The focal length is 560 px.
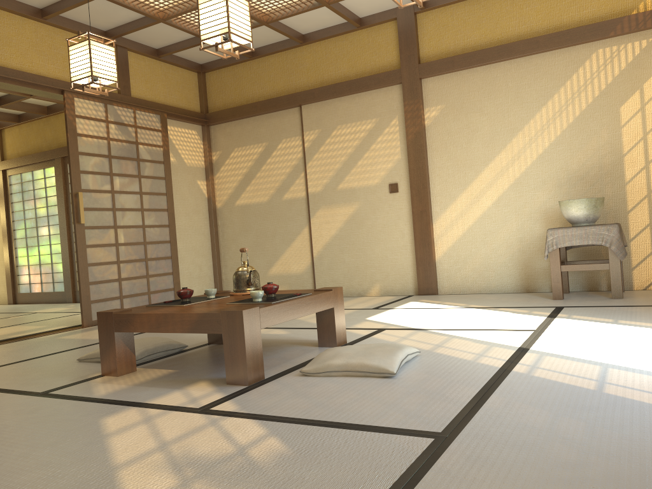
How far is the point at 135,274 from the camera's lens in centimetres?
597

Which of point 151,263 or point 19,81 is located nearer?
point 19,81

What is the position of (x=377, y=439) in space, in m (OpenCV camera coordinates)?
(0.16, 0.62, 1.79)

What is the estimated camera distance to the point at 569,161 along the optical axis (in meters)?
5.18

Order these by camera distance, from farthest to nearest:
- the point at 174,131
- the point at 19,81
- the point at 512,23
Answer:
the point at 174,131, the point at 512,23, the point at 19,81

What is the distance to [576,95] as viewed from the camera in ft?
16.8

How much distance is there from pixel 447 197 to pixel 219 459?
14.6 ft

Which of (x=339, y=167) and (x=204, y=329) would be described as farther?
(x=339, y=167)

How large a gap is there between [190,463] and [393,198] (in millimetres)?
4622

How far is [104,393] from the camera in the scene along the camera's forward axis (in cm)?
267

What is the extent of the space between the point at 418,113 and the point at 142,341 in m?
3.59

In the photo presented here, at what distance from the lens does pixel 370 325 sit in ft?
13.4

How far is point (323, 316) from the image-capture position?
3394 mm

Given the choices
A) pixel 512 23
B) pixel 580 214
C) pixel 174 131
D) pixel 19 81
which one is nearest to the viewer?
pixel 580 214

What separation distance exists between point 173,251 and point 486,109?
371 cm

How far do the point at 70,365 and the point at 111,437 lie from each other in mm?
1641

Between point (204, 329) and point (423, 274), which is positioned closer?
point (204, 329)

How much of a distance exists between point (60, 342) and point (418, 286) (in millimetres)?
3380

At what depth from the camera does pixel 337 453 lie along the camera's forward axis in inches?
66.7

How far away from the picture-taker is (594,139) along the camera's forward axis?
507 cm

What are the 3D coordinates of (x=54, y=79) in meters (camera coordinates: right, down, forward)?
(-2.55, -1.55, 5.31)

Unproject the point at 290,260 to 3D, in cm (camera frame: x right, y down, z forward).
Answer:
(-43, 19, 674)

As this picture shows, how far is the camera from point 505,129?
5.44 meters
